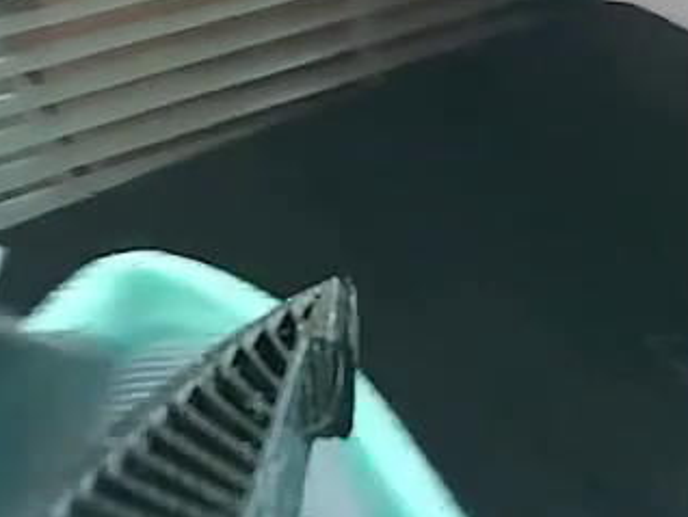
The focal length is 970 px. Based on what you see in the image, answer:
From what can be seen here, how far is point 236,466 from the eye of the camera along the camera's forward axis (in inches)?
4.14

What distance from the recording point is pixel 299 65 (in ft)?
2.306

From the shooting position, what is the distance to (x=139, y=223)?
24.60 inches

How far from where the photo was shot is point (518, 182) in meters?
0.590

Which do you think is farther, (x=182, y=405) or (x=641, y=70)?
(x=641, y=70)

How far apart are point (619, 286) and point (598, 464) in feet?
0.390

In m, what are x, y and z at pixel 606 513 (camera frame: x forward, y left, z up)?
(0.387, -0.103, -0.100)

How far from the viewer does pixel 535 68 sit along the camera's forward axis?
2.331ft

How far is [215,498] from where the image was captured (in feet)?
0.330

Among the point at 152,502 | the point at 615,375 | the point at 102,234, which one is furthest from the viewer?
the point at 102,234

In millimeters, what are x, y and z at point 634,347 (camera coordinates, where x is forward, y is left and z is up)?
(458, -138, -42)

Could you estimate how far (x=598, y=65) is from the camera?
694mm

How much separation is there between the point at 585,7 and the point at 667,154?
0.781 ft

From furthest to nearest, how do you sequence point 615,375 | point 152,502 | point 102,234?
point 102,234 → point 615,375 → point 152,502

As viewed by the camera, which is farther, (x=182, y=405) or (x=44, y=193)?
(x=44, y=193)

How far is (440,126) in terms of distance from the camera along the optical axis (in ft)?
2.169

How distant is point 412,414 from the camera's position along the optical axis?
1.467 feet

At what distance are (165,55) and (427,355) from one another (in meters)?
0.300

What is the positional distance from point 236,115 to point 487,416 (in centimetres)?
34.2

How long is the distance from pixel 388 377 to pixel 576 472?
0.103 m

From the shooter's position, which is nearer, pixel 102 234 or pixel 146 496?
pixel 146 496

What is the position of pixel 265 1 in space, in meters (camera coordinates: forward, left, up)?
(0.667, 0.055, 0.178)

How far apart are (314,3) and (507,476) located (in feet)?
1.300
